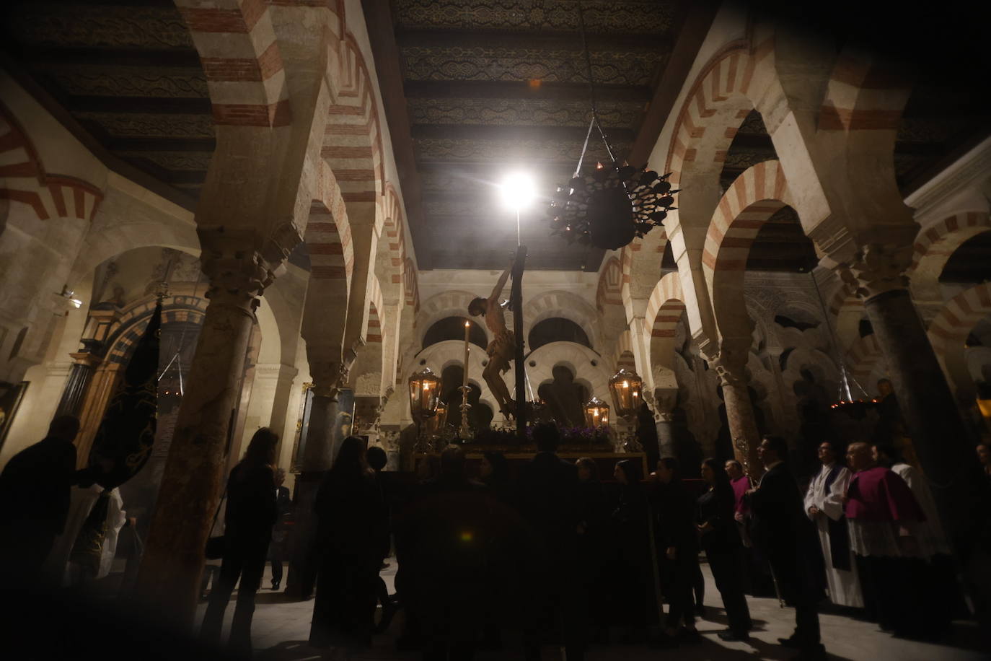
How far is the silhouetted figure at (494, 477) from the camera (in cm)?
247.9
